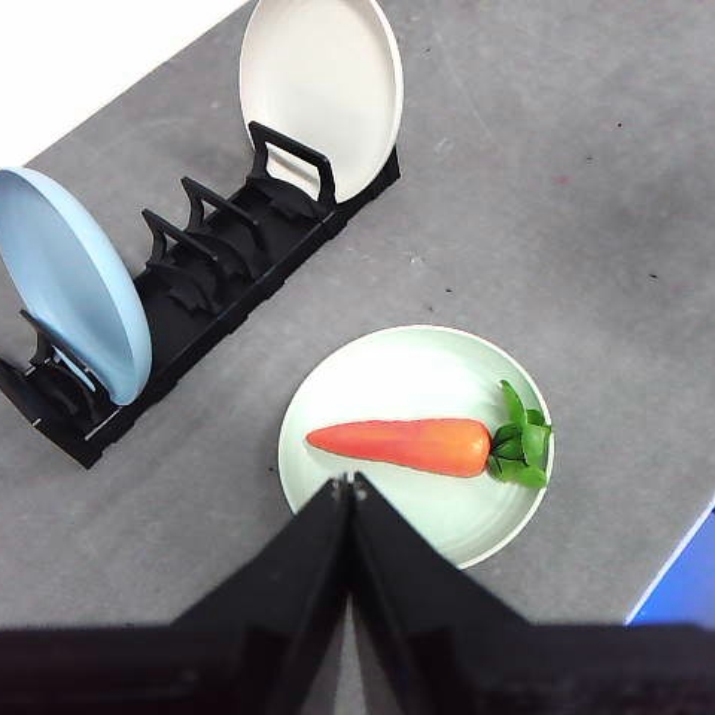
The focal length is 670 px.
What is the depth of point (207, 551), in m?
0.506
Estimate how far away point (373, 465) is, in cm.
51.3
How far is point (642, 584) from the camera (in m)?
0.437
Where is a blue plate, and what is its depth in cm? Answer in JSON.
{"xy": [66, 268], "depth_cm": 56.7}
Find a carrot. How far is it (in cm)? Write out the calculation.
Location: (450, 446)
Edges: (318, 447), (490, 447)
Size in pixels = 490 - 318 = 172 px
True size ≈ 13.2 cm
Distance = focal length · true size / size in pixels = 670 · 13.2 / 172 = 51.4 cm
